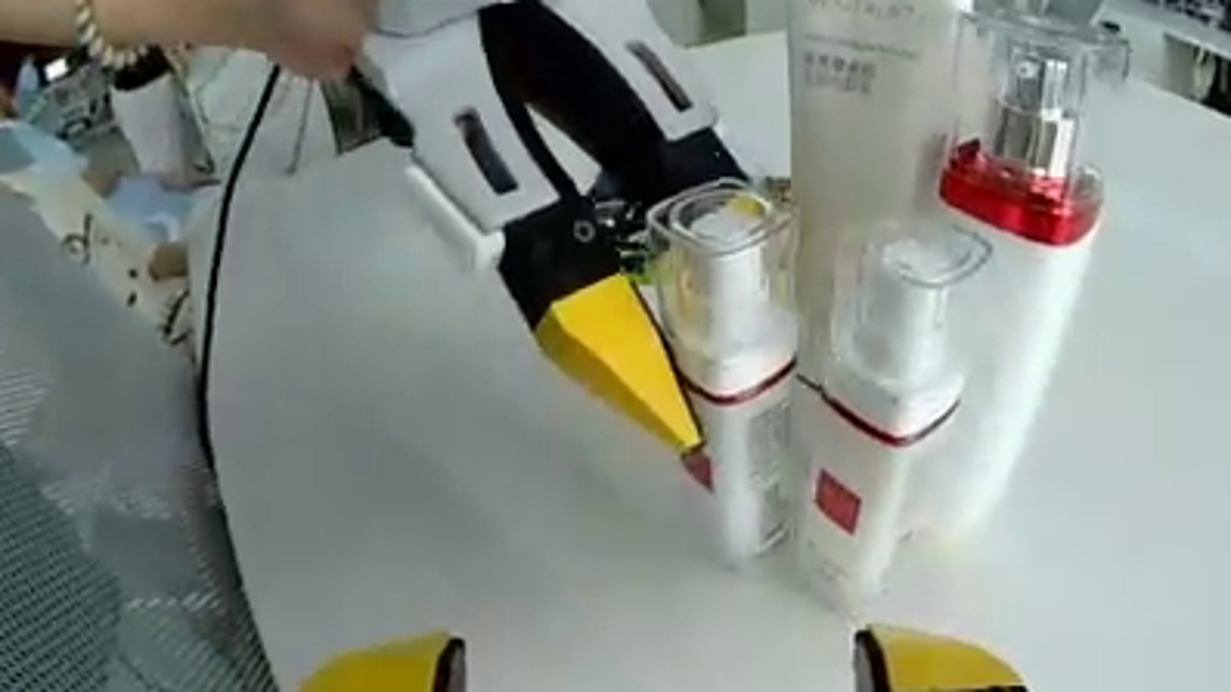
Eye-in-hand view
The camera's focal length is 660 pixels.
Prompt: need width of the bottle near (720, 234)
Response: Around 1 in, I'd say.

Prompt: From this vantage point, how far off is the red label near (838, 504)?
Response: Somewhere near 6 in.

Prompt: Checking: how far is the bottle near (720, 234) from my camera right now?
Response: 5 in from the camera.

